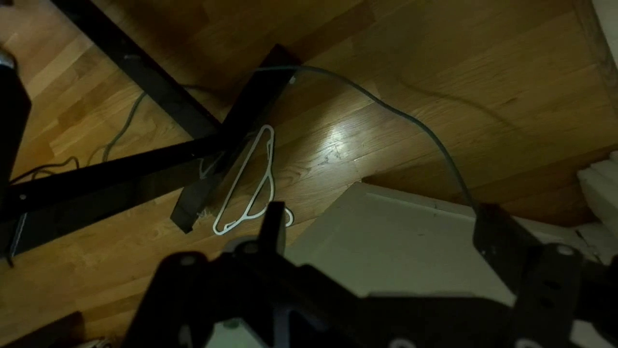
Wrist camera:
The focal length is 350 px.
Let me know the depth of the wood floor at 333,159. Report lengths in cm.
96.6 cm
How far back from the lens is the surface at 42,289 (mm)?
1744 mm
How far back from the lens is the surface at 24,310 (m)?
1.883 m
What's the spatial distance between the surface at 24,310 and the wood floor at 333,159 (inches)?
77.9 in
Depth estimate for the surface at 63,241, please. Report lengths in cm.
156.1 cm
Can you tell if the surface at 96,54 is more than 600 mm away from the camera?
yes
